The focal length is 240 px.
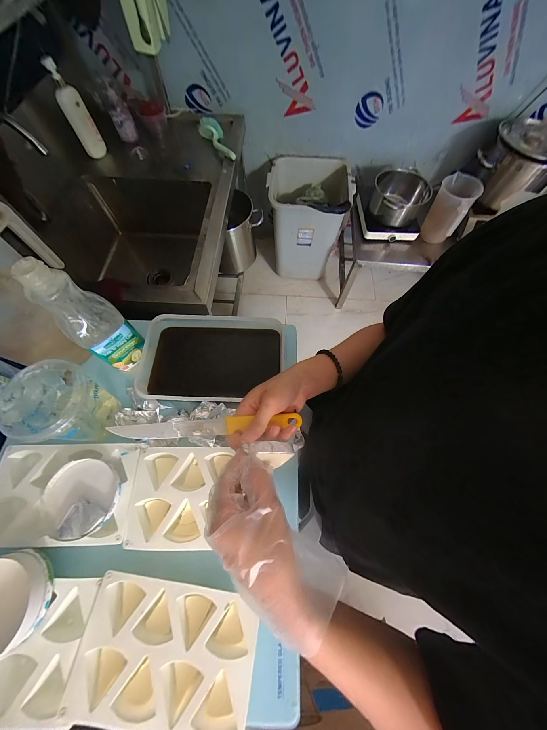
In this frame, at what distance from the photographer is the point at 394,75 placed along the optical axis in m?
1.125

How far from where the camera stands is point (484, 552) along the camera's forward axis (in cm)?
33.4

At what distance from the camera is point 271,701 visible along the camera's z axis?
0.315m

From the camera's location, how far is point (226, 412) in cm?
43.7

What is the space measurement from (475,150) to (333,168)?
0.834m

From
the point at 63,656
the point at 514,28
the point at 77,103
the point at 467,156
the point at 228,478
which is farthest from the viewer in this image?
the point at 467,156

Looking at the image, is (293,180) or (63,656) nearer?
(63,656)

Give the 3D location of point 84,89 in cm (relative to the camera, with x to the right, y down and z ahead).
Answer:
(-67.0, -97.7, 85.0)

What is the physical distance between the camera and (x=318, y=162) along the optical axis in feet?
4.355

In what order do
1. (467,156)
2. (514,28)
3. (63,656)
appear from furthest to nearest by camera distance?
(467,156) > (514,28) > (63,656)

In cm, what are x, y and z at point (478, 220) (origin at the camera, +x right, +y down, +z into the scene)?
(104.8, -73.6, 122.7)

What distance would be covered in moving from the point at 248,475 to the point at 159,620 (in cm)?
30.6

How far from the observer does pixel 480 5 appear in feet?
3.503

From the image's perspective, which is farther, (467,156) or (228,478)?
(467,156)

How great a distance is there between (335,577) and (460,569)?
0.807ft

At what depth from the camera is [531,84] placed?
112.7 centimetres

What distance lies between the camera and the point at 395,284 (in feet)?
5.330

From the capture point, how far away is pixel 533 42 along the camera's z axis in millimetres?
1014

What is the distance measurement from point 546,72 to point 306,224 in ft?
4.122

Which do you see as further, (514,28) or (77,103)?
(514,28)

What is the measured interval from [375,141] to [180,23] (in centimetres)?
96.6

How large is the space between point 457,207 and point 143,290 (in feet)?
4.660

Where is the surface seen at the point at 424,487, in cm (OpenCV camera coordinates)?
(26.7, 21.6, 42.4)
